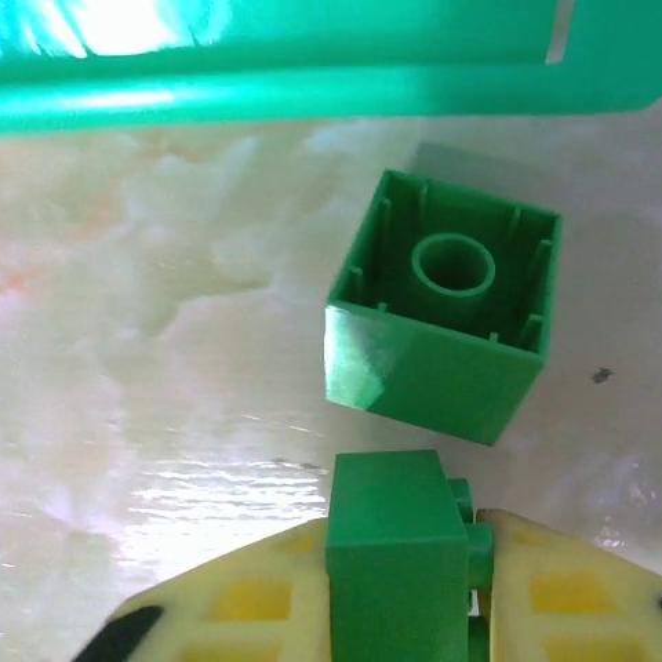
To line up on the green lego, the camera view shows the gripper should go up.
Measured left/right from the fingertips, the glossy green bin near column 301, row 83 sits 0.015 meters left.
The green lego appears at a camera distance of 0.073 meters.
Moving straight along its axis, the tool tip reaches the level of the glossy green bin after 0.007 meters.
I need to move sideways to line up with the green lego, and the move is 0.003 meters left.
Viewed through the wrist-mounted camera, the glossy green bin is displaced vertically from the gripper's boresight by 0.072 meters up.
